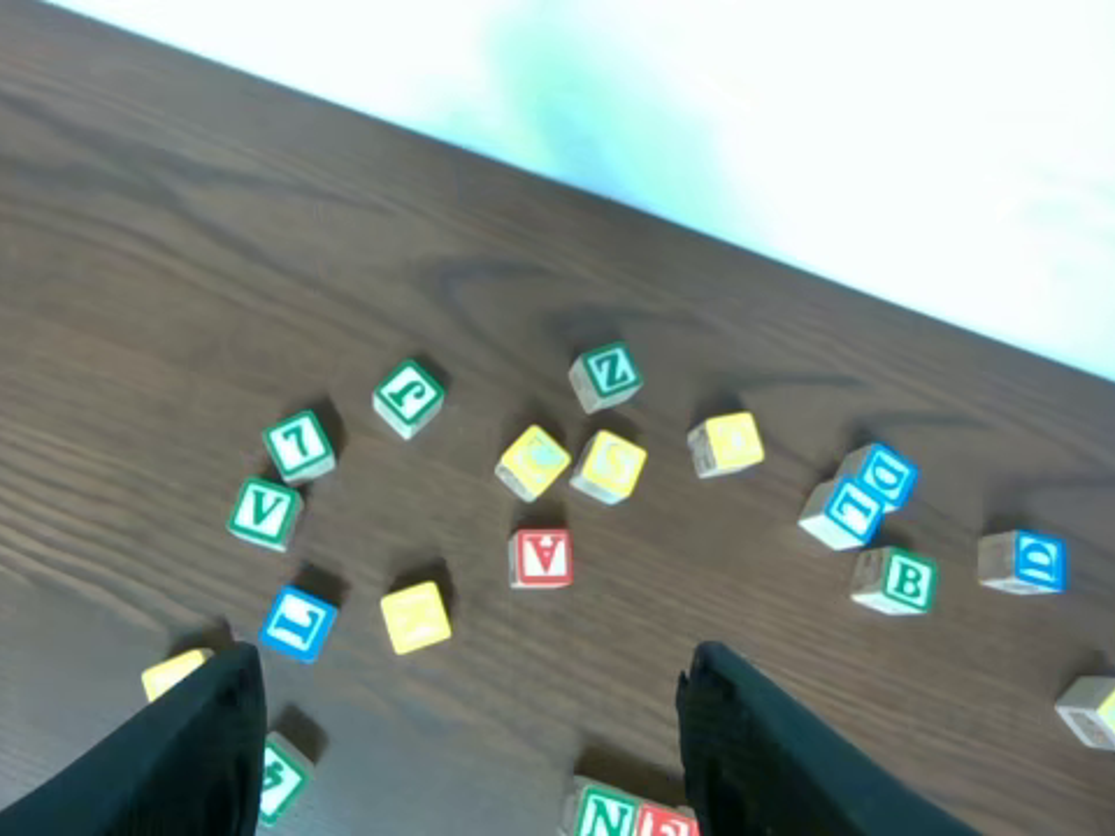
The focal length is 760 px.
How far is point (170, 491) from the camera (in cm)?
42.8
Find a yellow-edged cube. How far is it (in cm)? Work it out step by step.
Position in the image: (537, 460)
Opposite edges: (508, 487), (554, 441)
Apparent span = √((554 − 508)² + (487 − 441)²) = 65 px
Actual span ≈ 3.7 cm
Distance = focal length × actual span / apparent span = 760 × 3.7 / 65 = 43.3 cm
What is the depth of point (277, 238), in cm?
48.0
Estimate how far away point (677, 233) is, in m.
0.511
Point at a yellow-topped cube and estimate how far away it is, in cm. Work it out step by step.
Position in the image: (412, 607)
Opposite edges: (386, 627), (443, 608)
Apparent span = √((443 − 386)² + (627 − 608)²) = 60 px
Actual span ≈ 3.1 cm
Distance = focal length × actual span / apparent span = 760 × 3.1 / 60 = 39.3 cm
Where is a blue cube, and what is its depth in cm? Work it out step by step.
Position in the image: (300, 623)
Opposite edges: (269, 611), (326, 638)
Apparent span = √((326 − 269)² + (638 − 611)²) = 63 px
Actual span ≈ 3.2 cm
Distance = focal length × actual span / apparent span = 760 × 3.2 / 63 = 38.6 cm
